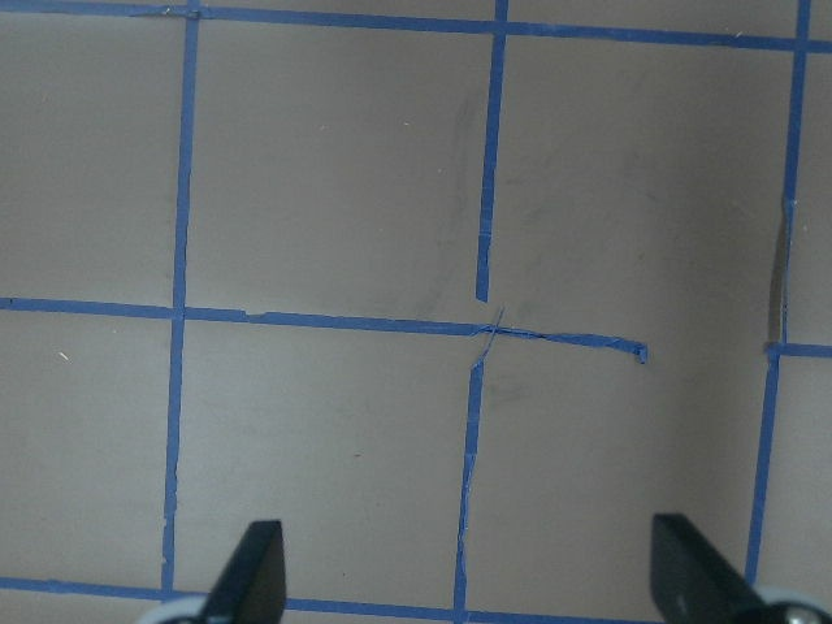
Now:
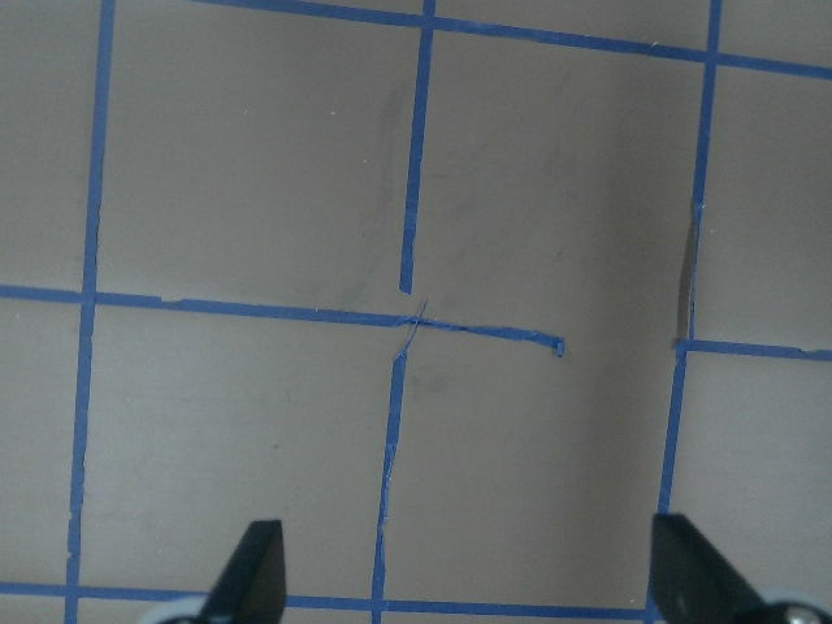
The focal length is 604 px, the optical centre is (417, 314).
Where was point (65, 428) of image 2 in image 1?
[158, 438]
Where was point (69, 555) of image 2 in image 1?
[164, 561]
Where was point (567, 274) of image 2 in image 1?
[649, 278]
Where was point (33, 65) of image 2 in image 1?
[122, 93]
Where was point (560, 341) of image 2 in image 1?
[643, 347]
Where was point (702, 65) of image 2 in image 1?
[791, 54]
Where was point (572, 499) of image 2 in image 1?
[659, 511]
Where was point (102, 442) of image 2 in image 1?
[192, 451]
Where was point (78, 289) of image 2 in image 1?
[169, 305]
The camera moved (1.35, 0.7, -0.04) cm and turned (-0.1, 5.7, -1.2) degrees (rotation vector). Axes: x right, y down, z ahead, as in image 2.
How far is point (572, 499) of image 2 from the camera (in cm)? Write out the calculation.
In image 1: (659, 511)
Lens distortion: small
Without the rotation = (659, 511) rotated by (0.1, -5.7, 1.2) degrees = (588, 508)
Shift in x = 588 − 572 = 16 px
Pixels from centre = 588 − 417 = 171 px
Depth = (focal length × move right − pixels from centre × move ahead) / shift = (604 × 1.35 − 171 × (-0.04)) / 16 = (815.4 − (-6.84)) / 16 = 822.24 / 16 = 51.4 cm
